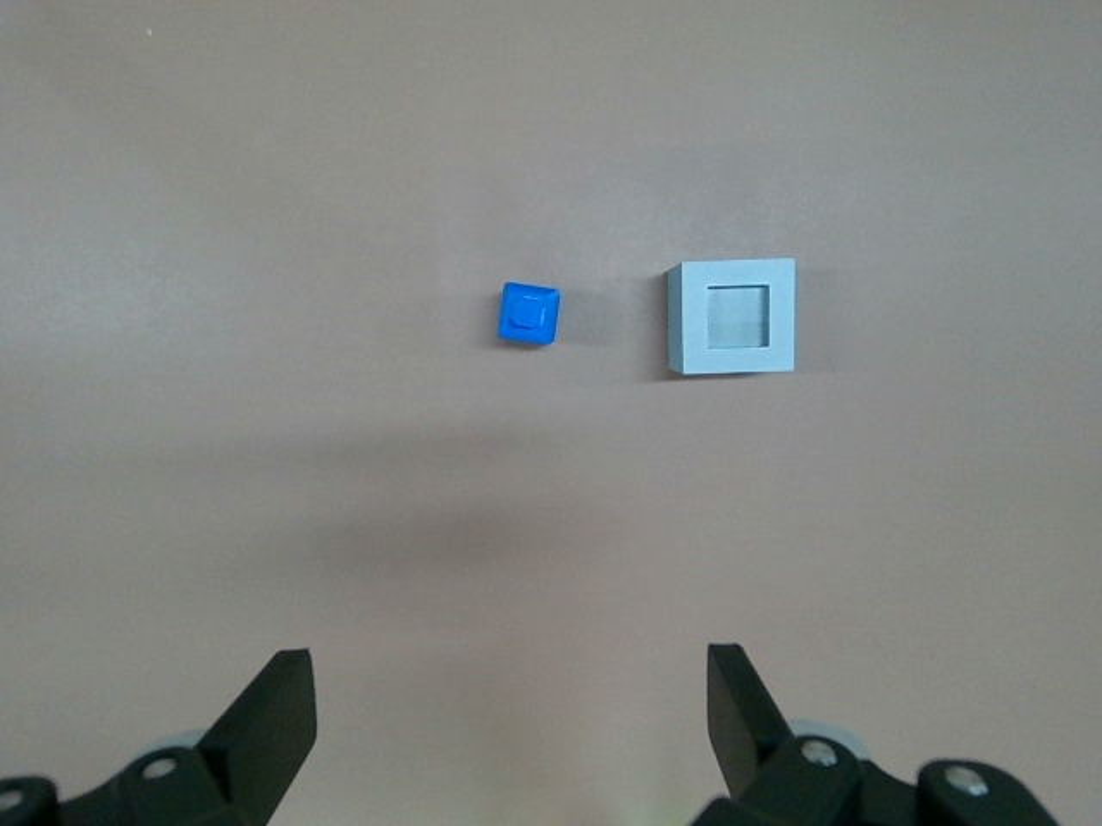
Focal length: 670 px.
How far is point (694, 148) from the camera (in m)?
0.591
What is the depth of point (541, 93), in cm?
58.7
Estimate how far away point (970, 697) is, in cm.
65.3
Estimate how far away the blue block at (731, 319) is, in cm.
53.2
